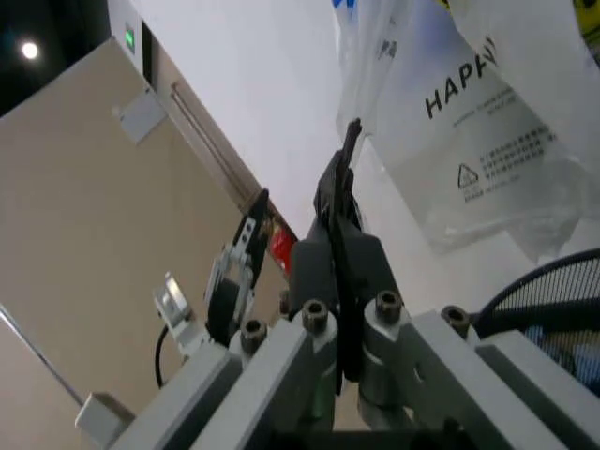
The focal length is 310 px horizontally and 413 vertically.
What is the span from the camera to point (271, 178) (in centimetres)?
96.7

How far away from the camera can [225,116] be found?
940 mm

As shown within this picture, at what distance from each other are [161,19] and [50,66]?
13.976ft

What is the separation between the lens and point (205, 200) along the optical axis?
7.473ft

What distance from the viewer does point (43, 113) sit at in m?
1.964

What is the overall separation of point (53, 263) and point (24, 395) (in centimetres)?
58.1

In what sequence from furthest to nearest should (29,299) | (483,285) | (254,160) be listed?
1. (29,299)
2. (254,160)
3. (483,285)

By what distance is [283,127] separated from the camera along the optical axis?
31.74 inches

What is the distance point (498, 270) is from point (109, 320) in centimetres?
213.1

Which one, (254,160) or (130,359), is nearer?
(254,160)

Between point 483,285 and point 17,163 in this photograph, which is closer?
point 483,285

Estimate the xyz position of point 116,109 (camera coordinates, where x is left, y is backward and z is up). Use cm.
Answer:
(126.2, -212.0, 62.6)

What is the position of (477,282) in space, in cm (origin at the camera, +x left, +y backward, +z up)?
(-39.3, -65.7, -8.9)

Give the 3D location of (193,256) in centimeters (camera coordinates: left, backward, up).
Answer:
(74.2, -219.1, -15.2)

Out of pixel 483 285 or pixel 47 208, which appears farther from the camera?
pixel 47 208

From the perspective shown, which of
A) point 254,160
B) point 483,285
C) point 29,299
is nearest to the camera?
point 483,285

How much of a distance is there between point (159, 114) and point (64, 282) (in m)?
1.041

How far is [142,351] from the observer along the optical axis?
199.9 cm

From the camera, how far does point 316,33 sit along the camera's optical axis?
23.78 inches

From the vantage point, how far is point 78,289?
6.248ft

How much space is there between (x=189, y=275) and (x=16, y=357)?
3.341 feet

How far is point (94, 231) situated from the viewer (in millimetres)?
1976

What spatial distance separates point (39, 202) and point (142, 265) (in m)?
0.671
